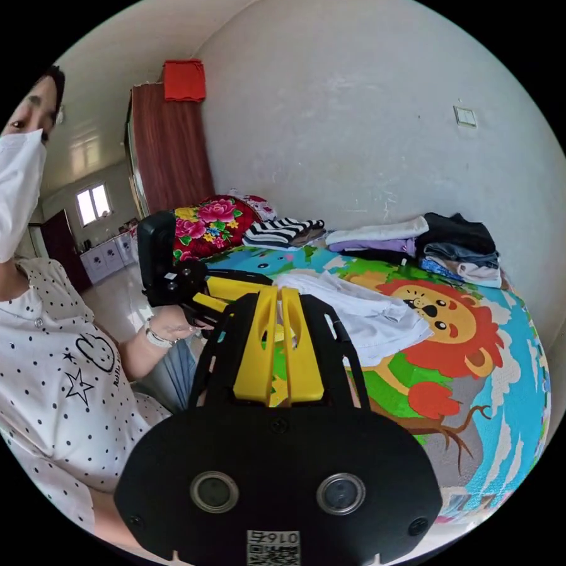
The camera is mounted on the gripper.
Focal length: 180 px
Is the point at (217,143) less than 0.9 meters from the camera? nope
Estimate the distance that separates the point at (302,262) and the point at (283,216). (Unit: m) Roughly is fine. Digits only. 0.7
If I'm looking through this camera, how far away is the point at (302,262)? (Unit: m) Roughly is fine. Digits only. 0.8
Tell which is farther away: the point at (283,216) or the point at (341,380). point at (283,216)
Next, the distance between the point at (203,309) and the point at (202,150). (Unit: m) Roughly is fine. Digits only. 2.1
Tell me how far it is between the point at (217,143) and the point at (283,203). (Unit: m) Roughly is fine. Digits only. 1.0
